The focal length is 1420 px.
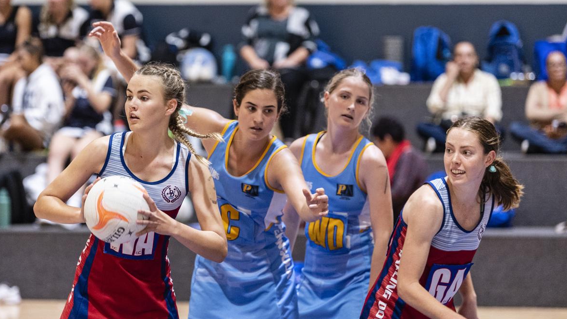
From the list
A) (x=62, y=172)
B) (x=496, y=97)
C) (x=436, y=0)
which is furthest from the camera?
(x=436, y=0)

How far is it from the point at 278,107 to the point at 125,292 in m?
1.41

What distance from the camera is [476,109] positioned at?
12.8 meters

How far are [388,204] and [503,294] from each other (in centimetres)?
498

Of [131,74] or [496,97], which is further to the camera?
[496,97]

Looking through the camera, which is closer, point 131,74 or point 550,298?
point 131,74

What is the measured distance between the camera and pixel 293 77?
42.9ft

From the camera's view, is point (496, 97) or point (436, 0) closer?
point (496, 97)

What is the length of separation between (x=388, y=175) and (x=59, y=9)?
831 centimetres

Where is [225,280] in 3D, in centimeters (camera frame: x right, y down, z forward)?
(-24, 50, 592)

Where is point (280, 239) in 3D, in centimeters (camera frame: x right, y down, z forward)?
(-1, 34, 612)

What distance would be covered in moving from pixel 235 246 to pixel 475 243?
1.29 m

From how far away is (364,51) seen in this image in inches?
640

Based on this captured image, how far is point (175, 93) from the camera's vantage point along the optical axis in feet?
16.2

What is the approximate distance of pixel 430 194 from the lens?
4778 millimetres

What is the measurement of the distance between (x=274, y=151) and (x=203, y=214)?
1076mm

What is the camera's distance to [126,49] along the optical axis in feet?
44.3

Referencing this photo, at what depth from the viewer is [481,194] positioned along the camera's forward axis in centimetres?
506

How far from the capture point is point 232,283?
5.90m

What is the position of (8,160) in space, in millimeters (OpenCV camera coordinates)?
(-2408, 6, 12442)

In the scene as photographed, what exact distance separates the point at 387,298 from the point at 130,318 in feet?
2.94

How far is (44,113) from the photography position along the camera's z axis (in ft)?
41.0

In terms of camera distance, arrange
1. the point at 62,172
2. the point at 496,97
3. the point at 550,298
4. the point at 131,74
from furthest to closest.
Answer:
the point at 496,97
the point at 550,298
the point at 131,74
the point at 62,172
